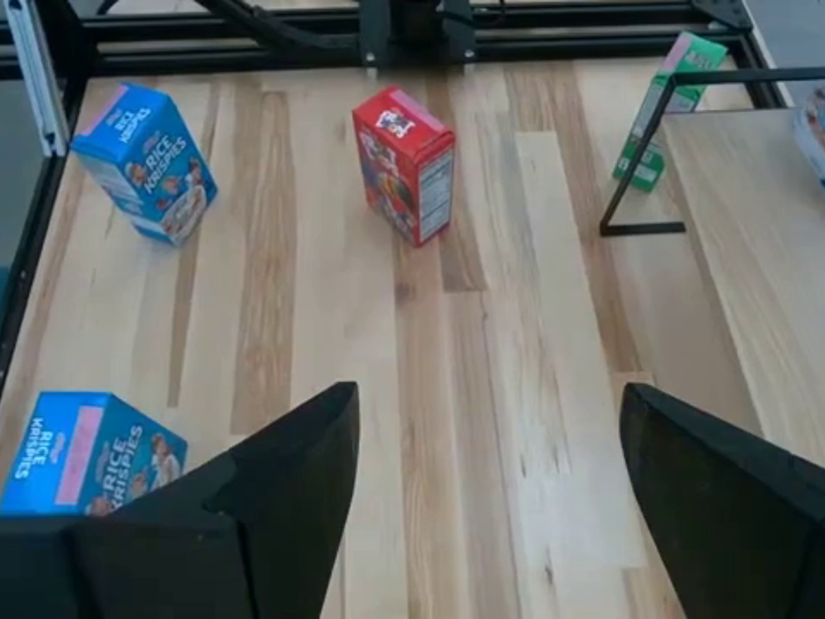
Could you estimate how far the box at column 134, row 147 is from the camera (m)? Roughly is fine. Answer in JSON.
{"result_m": 0.42}

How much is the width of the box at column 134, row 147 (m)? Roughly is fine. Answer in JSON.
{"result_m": 0.08}

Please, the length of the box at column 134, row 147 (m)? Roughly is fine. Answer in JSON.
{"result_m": 0.12}

